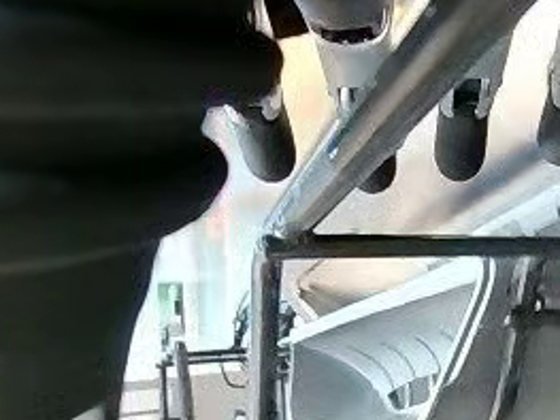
Q1. I need to know: is the surface at column 64, row 333 over 14 cm from the camera? True or false?
A1. false

Q2. What depth does the camera see the surface at column 99, row 367 at?
A2. approx. 9 cm

Q3. Could you estimate how far the surface at column 107, row 399 is from the camera?
A3. approx. 10 cm

Q4. Looking at this photo, what's the depth of the surface at column 418, row 97?
A4. approx. 12 cm

Q5. What's the depth of the surface at column 158, row 139 in this frame?
A5. approx. 7 cm

Q6. How far is the surface at column 99, row 361 from me, looking through this camera?
A6. approx. 9 cm

Q7. Can you tell how far the surface at column 145, row 214 is from the camera?
A7. approx. 7 cm

